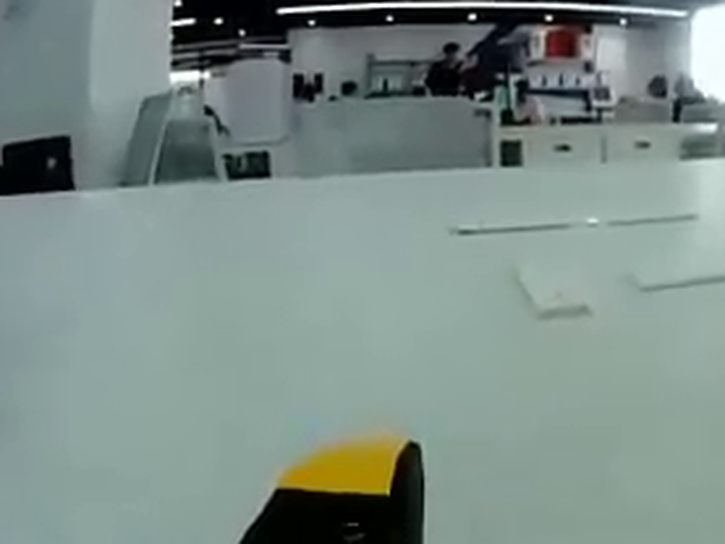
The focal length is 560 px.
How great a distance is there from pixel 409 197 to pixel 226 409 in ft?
2.09

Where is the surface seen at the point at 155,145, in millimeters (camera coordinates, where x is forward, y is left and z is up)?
(2542, 1047, 547)

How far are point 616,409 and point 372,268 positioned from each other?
310mm

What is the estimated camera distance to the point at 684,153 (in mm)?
2395

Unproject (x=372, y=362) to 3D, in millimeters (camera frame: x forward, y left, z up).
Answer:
(331, -4, -53)

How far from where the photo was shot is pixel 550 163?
2.44 meters

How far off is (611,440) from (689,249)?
332 mm

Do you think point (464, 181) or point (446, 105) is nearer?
point (464, 181)

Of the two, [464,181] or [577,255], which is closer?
[577,255]

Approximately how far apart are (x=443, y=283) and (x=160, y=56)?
3369mm

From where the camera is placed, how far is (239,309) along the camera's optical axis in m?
0.44

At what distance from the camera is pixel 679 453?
197mm

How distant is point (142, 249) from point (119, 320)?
25.2 cm

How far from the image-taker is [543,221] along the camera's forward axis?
0.64m

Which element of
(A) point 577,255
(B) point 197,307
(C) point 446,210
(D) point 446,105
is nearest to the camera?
(B) point 197,307

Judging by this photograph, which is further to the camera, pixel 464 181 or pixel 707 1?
pixel 707 1

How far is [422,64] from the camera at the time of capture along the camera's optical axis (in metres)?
5.65

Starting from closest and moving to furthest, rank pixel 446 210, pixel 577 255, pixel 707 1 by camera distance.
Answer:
pixel 577 255, pixel 446 210, pixel 707 1

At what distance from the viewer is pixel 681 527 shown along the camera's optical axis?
0.517 feet

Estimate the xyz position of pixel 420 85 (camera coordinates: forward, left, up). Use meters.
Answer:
(5.742, -0.566, 1.996)

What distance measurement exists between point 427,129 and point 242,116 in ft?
4.73

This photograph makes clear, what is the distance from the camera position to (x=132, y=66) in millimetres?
2880

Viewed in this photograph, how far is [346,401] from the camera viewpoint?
11.42 inches
